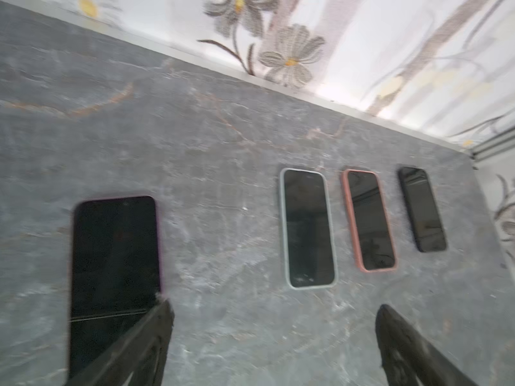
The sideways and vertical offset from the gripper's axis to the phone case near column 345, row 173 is 11.9 cm right and 4.6 cm down.
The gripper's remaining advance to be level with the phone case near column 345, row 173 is 26.1 cm.
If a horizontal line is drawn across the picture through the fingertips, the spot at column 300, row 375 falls below it.
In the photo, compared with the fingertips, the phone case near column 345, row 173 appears higher.
